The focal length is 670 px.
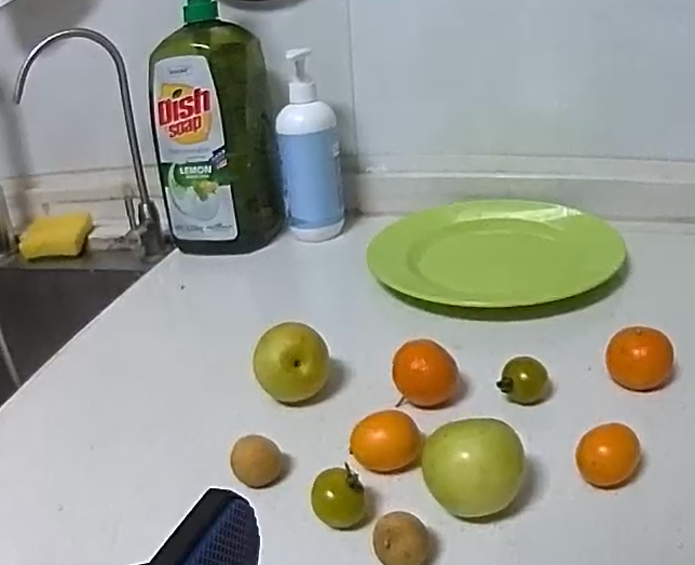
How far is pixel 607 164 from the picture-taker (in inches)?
24.53

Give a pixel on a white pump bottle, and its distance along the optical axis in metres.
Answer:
(309, 156), 0.621 metres

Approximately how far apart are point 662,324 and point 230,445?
1.013 ft

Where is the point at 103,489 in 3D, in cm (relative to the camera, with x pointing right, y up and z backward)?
(-15.0, -11.7, -36.3)

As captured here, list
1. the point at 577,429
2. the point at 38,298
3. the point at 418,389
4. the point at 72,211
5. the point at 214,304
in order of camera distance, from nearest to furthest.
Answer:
1. the point at 577,429
2. the point at 418,389
3. the point at 214,304
4. the point at 38,298
5. the point at 72,211

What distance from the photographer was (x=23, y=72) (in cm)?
58.4

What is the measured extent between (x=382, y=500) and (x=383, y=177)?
0.43 m

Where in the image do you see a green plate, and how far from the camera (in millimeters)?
(495, 260), 562 millimeters

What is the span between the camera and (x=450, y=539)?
29.8cm

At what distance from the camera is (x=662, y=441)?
0.33 meters

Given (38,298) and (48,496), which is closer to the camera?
(48,496)

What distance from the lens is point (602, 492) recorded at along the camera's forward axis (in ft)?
1.01

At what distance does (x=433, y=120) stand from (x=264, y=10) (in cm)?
21.8

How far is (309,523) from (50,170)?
2.350ft

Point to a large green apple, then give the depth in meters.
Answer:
(475, 466), 0.290 meters

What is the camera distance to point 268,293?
0.57 metres

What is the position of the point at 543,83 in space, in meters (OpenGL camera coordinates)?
(0.184, 0.196, -0.609)

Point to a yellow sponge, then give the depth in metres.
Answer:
(54,234), 0.769 metres

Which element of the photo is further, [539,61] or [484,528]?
[539,61]

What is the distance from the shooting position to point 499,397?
396 millimetres

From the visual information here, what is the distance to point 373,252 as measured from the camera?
22.45 inches

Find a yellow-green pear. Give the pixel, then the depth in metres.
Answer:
[291,363], 0.400 metres

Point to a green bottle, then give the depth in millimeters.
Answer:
[213, 135], 603 millimeters
